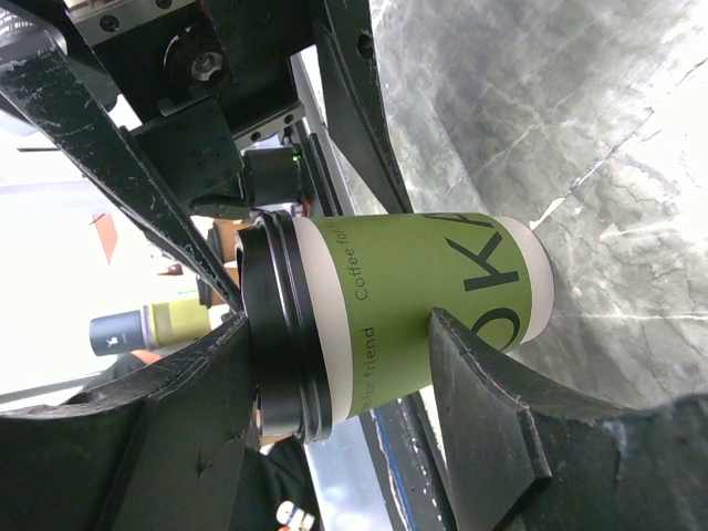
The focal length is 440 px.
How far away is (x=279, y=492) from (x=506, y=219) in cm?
98.3

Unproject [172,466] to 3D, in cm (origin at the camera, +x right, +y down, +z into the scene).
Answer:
(-3.3, 3.5, 7.4)

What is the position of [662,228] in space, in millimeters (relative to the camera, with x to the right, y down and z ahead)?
(93, -11, 134)

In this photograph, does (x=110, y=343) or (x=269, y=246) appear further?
(x=110, y=343)

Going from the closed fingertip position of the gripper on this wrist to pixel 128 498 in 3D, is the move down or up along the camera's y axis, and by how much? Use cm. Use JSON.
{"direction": "down", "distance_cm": 1.7}

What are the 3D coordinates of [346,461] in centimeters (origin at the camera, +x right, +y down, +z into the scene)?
(-2.0, 24.5, 53.4)

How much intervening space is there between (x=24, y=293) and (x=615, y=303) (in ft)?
10.059

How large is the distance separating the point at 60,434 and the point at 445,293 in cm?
12.3

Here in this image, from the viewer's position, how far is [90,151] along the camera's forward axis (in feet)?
0.471

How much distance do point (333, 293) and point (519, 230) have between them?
92 millimetres

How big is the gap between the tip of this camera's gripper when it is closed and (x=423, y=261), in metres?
0.033

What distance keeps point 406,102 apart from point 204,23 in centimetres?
13.7

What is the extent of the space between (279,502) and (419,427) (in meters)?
0.788

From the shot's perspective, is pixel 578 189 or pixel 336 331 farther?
pixel 578 189

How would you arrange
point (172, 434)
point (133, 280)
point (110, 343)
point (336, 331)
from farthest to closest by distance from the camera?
point (133, 280) > point (110, 343) > point (336, 331) > point (172, 434)

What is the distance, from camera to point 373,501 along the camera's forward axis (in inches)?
17.74

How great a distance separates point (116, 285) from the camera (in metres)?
2.614

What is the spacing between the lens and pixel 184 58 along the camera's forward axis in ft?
0.556

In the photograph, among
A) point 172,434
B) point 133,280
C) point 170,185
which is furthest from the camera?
point 133,280

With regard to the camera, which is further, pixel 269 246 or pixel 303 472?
pixel 303 472

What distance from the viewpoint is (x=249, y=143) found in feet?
0.727

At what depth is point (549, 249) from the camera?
0.588 ft

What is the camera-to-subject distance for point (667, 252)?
0.133m

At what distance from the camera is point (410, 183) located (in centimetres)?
28.1

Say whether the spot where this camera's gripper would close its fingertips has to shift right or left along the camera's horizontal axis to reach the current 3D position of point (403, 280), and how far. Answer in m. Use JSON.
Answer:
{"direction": "right", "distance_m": 0.019}

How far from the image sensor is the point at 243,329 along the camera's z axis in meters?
0.124

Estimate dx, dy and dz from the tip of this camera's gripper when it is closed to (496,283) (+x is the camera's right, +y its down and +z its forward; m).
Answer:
(0.056, -0.011, 0.016)
